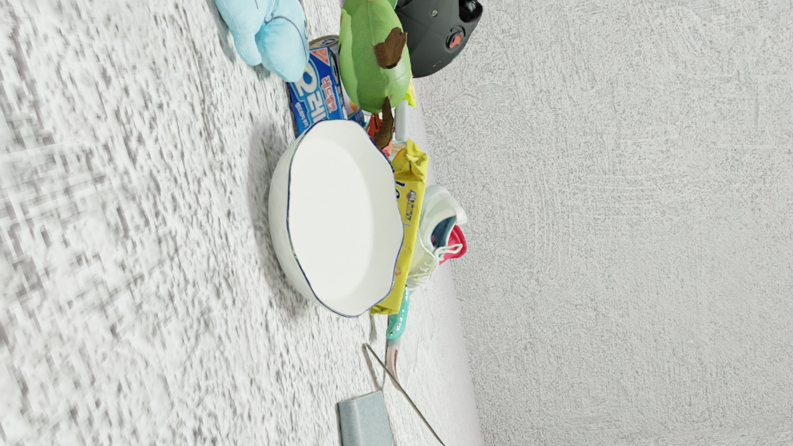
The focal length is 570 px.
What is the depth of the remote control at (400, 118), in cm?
81.2
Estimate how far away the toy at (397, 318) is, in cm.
91.8
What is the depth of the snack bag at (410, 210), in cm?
84.7
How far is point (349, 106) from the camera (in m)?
0.78
